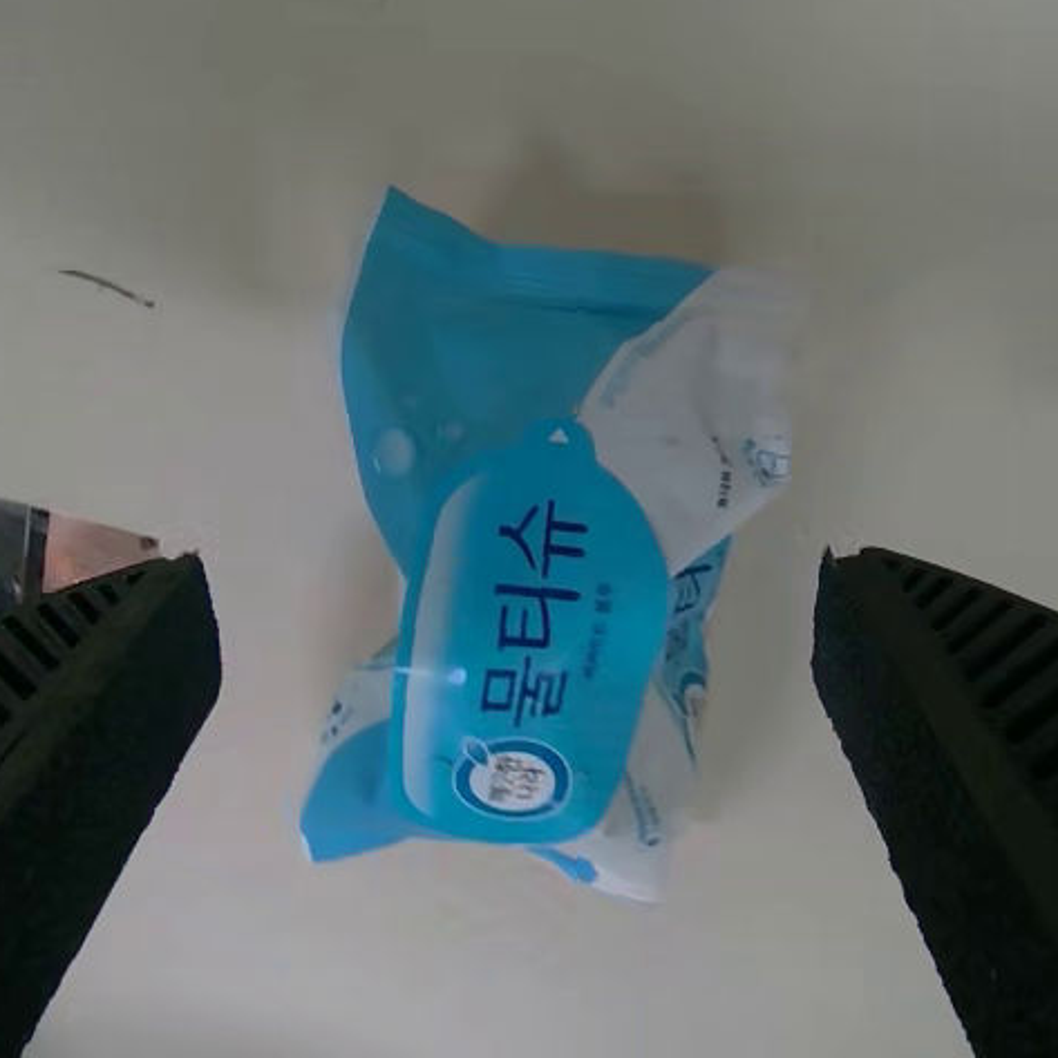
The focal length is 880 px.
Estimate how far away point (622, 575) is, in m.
0.142
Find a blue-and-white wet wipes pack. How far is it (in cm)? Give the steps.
Pixel: (569, 419)
Opposite edges: (511, 843), (584, 250)
Apparent span = sqrt((584 - 511)^2 + (843 - 250)^2) = 597 px
Actual span ≈ 11.0 cm
Depth = focal length * actual span / apparent span = 880 * 11.0 / 597 = 16.2 cm
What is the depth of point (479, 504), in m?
0.141
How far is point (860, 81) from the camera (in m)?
0.184
